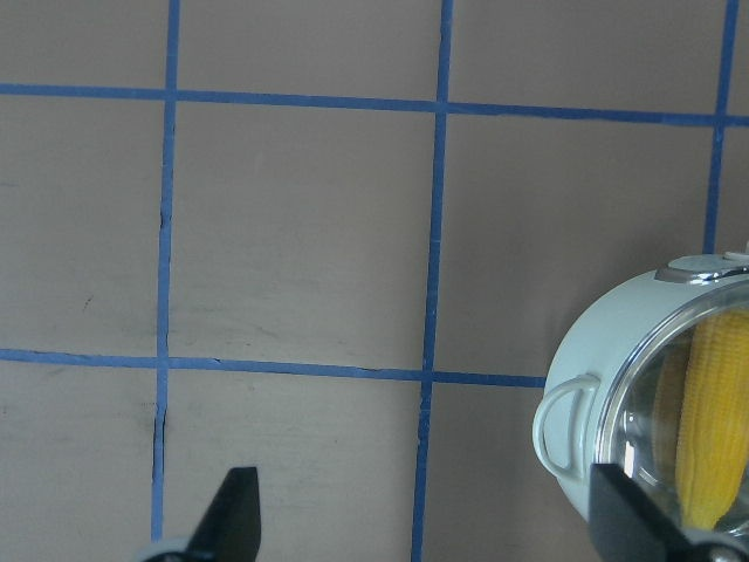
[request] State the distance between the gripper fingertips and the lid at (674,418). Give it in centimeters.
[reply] 37.3 cm
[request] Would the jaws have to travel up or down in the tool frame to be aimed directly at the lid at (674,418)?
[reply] down
